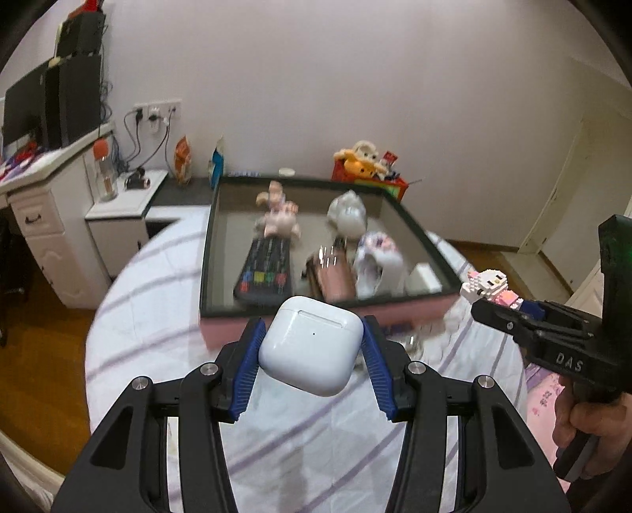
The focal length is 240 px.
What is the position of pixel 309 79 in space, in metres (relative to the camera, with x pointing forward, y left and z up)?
(0.872, 0.005, 0.803)

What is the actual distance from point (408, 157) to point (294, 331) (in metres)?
1.418

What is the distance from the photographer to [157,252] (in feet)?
0.865

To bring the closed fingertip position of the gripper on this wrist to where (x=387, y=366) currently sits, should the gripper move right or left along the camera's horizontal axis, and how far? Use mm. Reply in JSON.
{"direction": "right", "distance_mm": 28}

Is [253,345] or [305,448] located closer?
[253,345]

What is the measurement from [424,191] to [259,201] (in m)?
1.412

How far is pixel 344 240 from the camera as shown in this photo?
0.328 m

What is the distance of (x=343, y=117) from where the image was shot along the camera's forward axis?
1.028m

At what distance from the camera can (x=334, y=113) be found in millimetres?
1010

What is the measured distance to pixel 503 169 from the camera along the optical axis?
1.394 meters

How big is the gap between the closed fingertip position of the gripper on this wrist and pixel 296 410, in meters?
0.099

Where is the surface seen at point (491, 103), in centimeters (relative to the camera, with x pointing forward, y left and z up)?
(101.5, -120.6, 103.2)

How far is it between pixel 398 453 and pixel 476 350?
0.570ft

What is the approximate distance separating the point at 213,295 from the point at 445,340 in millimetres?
270

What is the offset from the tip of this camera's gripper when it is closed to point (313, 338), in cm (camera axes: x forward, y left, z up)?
(-3.1, -0.1, 0.1)

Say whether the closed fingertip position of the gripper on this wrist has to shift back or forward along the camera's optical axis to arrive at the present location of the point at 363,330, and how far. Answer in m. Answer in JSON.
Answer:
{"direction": "back", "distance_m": 0.021}

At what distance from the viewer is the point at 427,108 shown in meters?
1.036

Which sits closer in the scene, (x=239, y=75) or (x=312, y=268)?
(x=312, y=268)

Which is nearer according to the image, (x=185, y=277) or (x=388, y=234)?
(x=185, y=277)

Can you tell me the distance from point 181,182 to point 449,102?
1498 millimetres

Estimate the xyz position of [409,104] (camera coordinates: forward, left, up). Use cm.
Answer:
(101.4, -52.5, 81.8)

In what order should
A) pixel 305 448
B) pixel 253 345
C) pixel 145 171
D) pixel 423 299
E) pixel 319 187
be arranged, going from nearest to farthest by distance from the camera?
pixel 253 345, pixel 305 448, pixel 423 299, pixel 319 187, pixel 145 171

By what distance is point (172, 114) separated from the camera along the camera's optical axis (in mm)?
826

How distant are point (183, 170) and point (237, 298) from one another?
1.009m

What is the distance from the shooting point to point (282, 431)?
0.156 metres

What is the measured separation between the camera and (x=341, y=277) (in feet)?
0.757

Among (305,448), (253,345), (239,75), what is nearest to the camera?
(253,345)
